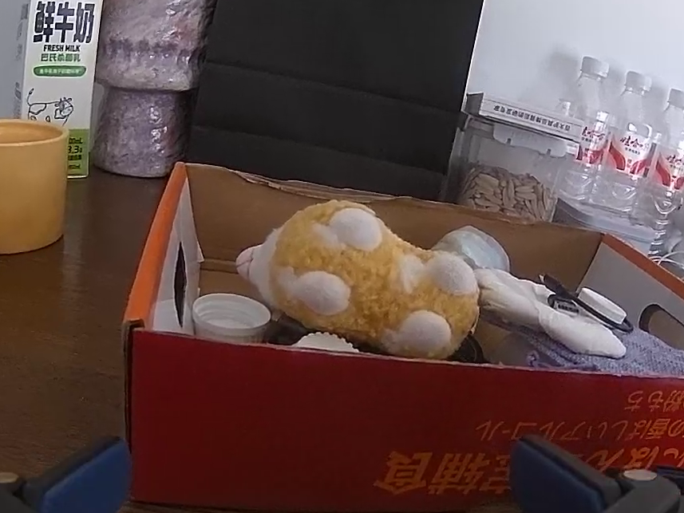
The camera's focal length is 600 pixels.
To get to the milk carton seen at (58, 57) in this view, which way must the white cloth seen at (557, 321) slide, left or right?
left

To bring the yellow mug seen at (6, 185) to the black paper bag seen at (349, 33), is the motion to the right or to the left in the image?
right

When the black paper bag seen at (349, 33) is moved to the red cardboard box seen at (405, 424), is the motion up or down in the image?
down

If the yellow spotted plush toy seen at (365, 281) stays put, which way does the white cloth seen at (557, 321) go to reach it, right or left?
left

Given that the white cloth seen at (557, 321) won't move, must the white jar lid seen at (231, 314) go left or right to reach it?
right

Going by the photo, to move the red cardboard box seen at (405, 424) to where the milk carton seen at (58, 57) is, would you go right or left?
left

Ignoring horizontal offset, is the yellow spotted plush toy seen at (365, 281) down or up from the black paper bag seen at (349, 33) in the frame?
down

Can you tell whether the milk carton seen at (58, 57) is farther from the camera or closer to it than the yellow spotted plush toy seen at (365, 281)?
farther

